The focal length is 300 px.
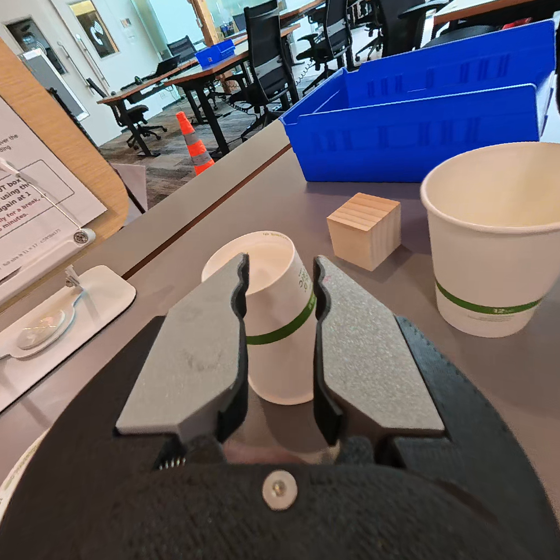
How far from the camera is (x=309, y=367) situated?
0.209 meters

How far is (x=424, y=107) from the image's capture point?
31.0cm

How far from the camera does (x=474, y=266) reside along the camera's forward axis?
171mm

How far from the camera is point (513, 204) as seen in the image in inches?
7.64

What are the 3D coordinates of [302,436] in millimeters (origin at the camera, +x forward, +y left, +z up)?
(206, -16, -110)

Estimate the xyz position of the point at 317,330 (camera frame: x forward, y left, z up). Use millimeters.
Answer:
(92, -12, -16)

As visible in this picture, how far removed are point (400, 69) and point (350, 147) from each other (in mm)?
201

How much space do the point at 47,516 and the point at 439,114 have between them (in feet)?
1.287

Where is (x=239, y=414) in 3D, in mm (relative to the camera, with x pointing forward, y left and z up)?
(76, 10, -35)

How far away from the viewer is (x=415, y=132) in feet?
1.098

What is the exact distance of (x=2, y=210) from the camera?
0.895ft

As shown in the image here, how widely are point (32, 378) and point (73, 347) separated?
0.049m

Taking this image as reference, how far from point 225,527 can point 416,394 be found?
0.160 feet

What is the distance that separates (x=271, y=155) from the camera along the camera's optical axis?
609mm

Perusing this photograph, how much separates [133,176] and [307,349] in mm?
2409

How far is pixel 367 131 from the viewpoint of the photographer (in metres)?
0.362

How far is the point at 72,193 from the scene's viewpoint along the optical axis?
11.90 inches

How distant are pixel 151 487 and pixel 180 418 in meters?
0.015
